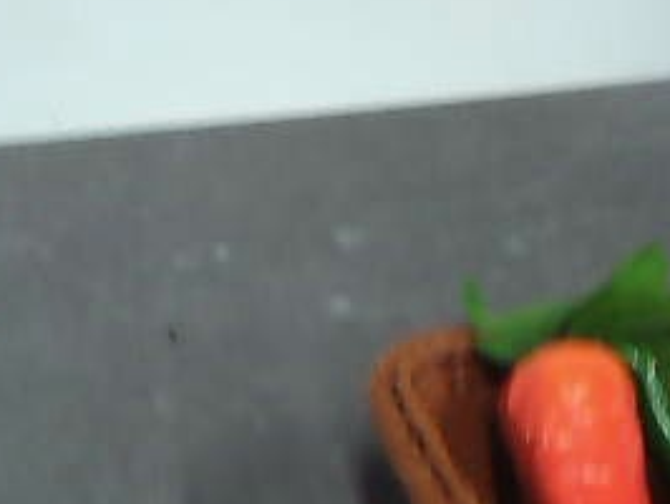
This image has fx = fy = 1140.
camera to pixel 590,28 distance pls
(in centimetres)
~78.8 centimetres
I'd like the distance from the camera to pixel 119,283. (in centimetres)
~54.9 centimetres
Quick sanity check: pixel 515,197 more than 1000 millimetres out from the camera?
no
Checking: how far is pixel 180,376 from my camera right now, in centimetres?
~46.7 centimetres
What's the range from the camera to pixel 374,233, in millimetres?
~598 millimetres
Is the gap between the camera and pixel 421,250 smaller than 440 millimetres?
no
